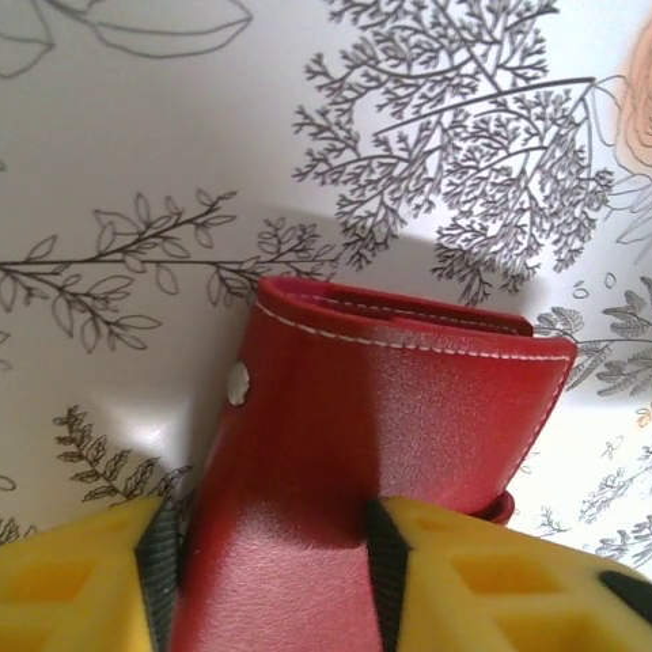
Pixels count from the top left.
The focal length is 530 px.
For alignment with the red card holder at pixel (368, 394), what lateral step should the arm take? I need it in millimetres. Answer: 14 millimetres to the right, more or less.
